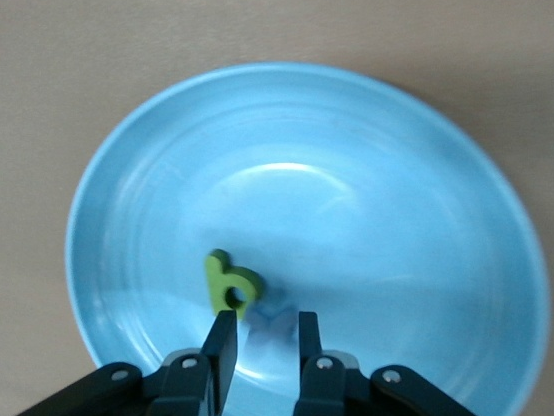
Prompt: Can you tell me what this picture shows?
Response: A black two-fingered gripper reaches over a round blue plate holding a small green letter-shaped piece and a blue piece that blends in with the plate, all on a plain beige surface.

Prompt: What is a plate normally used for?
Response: A plate is normally used for serving or holding food.

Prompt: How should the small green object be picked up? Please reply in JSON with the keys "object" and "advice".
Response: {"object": "small green object", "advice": "Close the gripper gently on its outer sides and lift it straight up."}

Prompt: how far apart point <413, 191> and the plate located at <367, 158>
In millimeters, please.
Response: 23

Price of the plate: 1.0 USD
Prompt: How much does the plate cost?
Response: 1.0 USD

